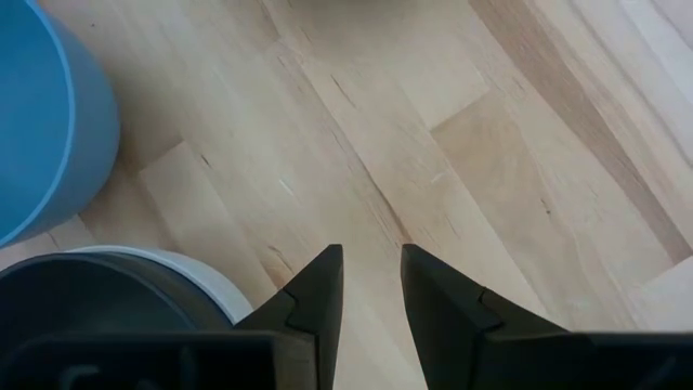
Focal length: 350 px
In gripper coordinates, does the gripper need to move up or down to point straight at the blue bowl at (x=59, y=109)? Up.
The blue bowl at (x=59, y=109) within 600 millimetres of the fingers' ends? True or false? True.
